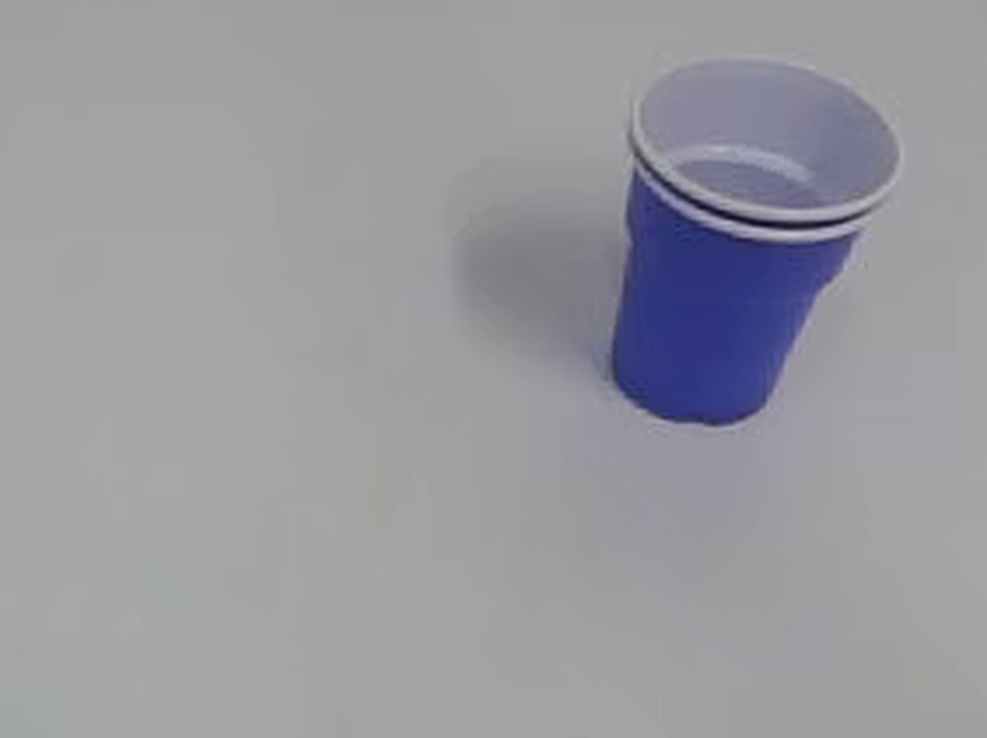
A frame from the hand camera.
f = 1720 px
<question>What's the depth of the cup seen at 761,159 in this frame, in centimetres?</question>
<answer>I'd estimate 50.5cm.</answer>
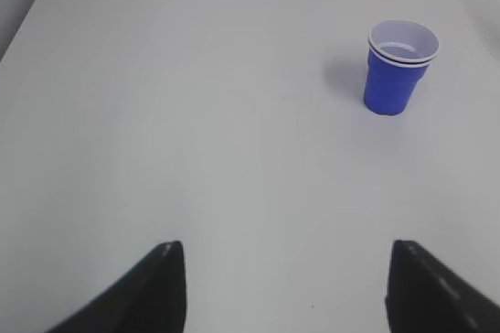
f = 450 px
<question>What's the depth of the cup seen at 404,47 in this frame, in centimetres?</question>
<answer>I'd estimate 50.7cm.</answer>
